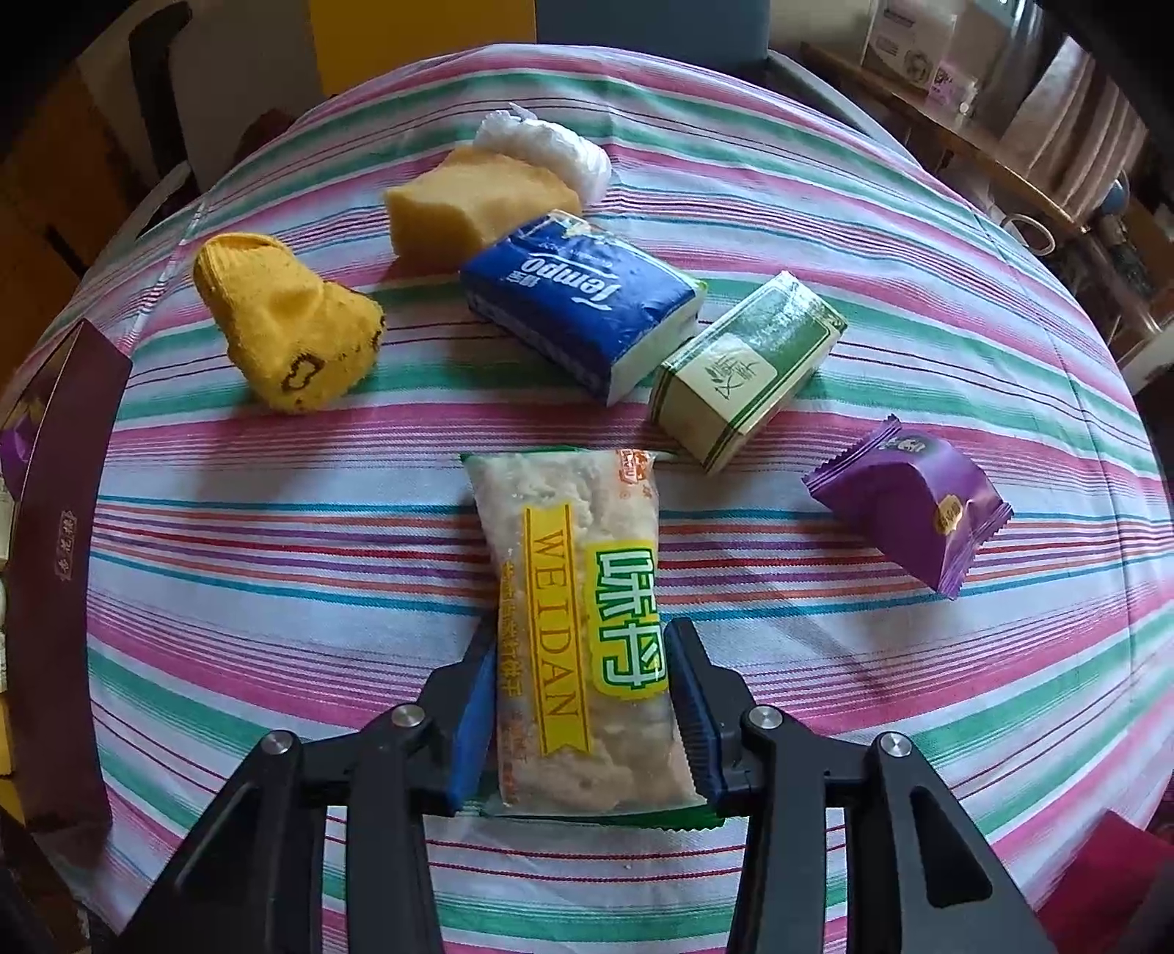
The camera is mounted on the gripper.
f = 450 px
- Looking at the picture, what's the actual width of the snack bag near [588, 740], in inches?
= 1.5
- How far is the striped cloth near [283, 571] away from the box near [727, 382], in inches?
= 6.2
